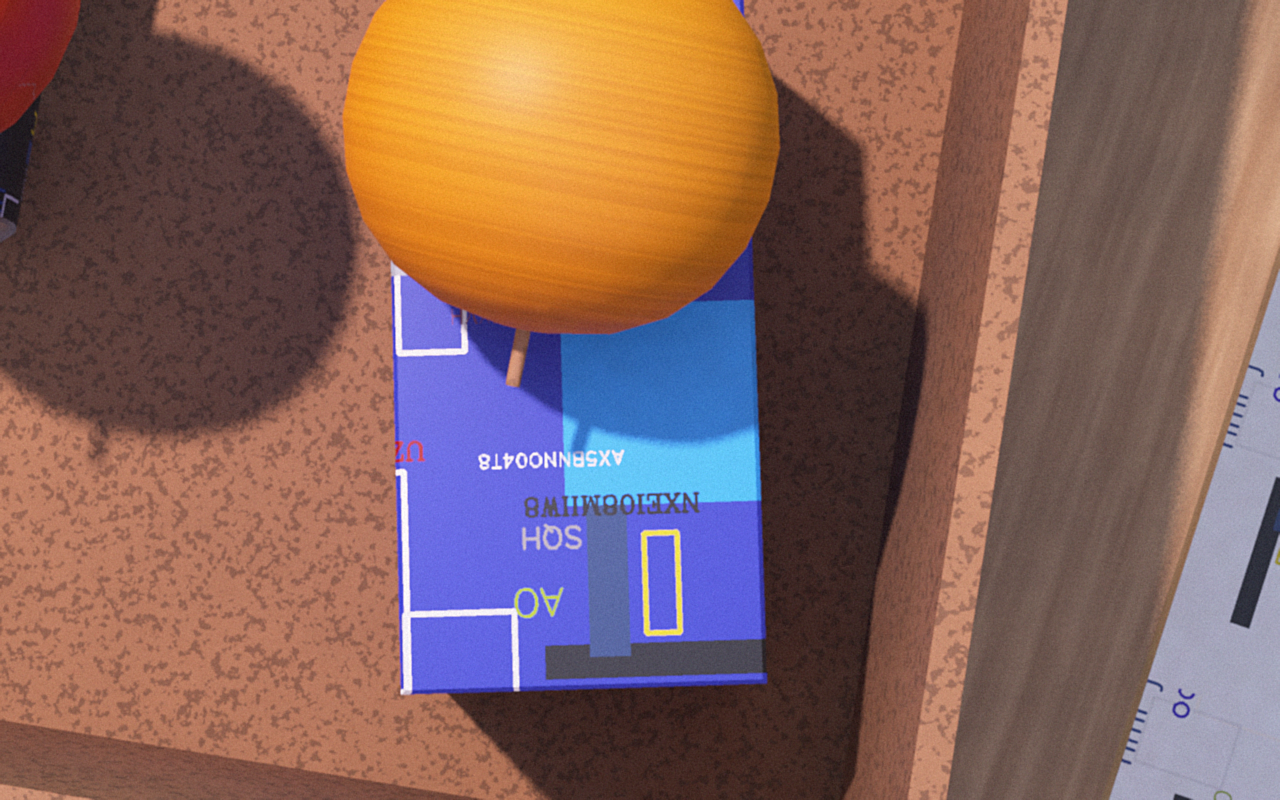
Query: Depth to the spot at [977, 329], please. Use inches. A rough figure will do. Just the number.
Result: 16
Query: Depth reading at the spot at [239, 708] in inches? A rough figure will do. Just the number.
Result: 21
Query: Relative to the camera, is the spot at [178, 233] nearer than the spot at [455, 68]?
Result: no
